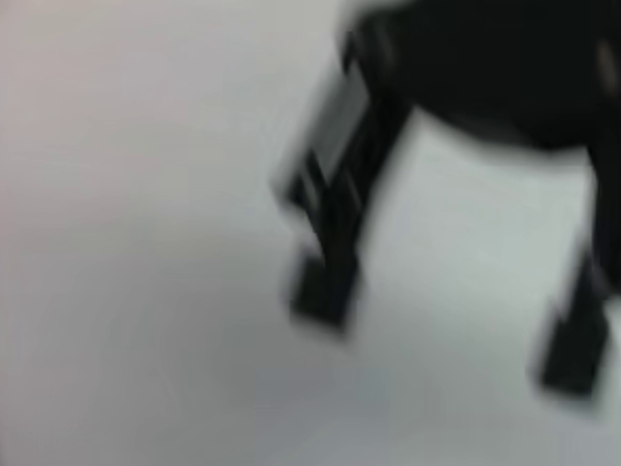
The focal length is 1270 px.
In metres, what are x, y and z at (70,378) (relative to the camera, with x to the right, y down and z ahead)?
(-0.084, 0.051, 0.450)

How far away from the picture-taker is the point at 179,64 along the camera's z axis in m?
0.556

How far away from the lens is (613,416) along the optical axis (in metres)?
0.452

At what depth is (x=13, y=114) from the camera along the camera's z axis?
1.741ft

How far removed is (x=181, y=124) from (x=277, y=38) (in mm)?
67

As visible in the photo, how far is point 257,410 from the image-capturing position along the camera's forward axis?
446 millimetres

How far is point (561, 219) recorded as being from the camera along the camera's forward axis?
0.513m

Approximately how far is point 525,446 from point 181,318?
13.3cm

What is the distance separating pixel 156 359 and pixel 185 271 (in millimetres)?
42

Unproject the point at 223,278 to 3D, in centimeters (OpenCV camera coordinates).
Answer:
(-3.3, 1.7, 48.3)

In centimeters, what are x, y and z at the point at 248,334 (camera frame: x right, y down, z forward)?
(-2.3, 3.7, 46.7)

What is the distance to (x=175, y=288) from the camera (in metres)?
0.479

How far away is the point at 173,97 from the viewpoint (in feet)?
1.781

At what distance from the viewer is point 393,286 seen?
1.592 ft

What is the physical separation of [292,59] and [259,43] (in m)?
0.017

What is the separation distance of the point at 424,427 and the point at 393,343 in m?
0.037

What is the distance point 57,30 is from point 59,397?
186 millimetres

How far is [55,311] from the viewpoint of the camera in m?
0.469
